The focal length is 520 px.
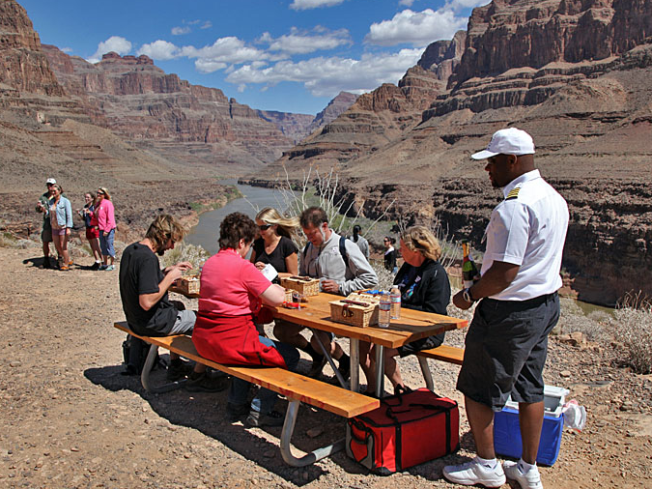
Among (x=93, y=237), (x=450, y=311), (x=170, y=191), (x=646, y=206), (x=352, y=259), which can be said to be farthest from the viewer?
(x=170, y=191)

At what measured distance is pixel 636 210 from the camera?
3406cm

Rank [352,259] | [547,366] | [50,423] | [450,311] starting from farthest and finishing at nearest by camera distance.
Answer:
[450,311], [547,366], [352,259], [50,423]

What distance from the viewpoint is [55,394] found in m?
4.48

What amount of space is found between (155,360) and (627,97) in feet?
228

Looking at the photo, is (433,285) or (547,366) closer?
(433,285)

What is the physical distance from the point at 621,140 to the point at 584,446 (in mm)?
53570

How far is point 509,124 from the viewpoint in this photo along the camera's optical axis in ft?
247

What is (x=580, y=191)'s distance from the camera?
39921 millimetres

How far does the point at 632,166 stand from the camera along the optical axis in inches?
1643

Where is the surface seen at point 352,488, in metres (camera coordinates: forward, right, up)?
(3.29, 0.17, -1.55)

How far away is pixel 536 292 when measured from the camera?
2913mm

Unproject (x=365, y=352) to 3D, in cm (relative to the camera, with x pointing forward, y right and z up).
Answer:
(444, 34, -93)

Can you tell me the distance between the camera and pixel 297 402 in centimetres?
350

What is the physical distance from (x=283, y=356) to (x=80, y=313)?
4212 mm

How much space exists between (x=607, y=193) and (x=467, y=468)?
4014 cm

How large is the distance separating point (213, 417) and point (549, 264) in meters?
2.88

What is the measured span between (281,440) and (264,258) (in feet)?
8.12

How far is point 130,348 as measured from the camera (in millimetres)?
5028

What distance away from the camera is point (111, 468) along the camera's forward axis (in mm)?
3383

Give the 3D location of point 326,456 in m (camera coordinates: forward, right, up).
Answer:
(3.59, 0.00, -1.47)

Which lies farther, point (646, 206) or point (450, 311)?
point (646, 206)

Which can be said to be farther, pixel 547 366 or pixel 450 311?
pixel 450 311
